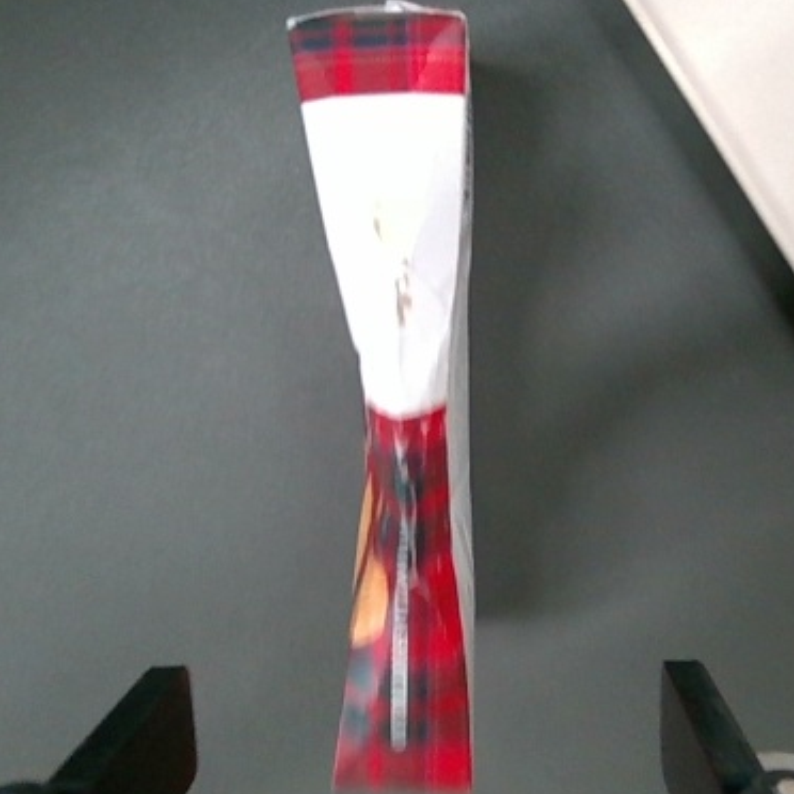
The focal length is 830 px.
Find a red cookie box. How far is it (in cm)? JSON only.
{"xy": [402, 421], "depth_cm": 19.8}
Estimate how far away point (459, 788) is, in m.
0.23
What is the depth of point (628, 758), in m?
0.34
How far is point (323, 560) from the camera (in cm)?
32.8
